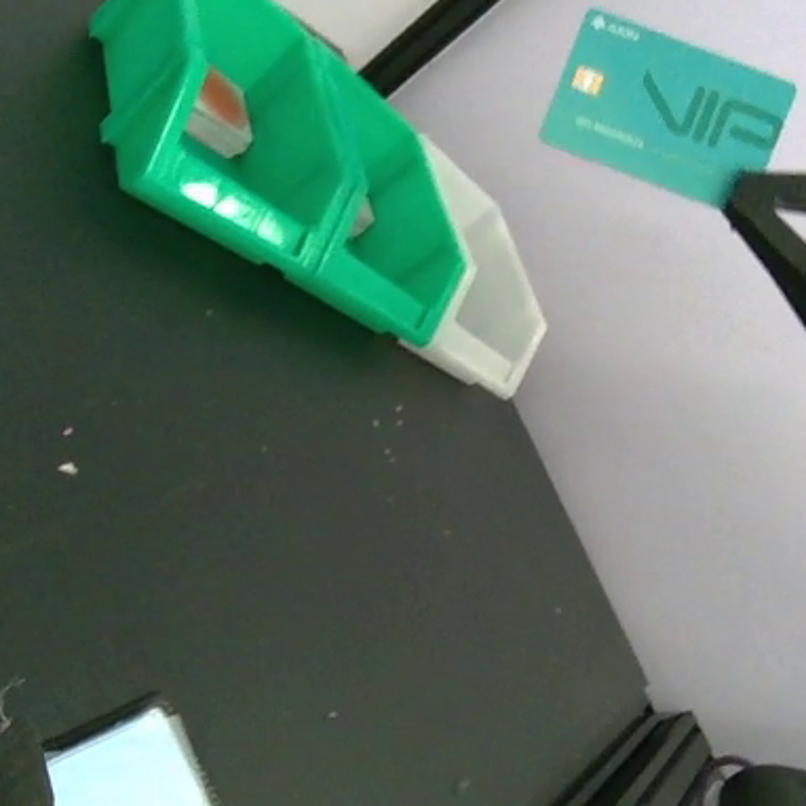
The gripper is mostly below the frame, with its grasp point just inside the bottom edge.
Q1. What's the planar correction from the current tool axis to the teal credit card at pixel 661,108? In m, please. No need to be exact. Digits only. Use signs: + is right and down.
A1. [0.08, -0.07]

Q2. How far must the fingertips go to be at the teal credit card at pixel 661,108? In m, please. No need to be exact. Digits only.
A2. 0.29

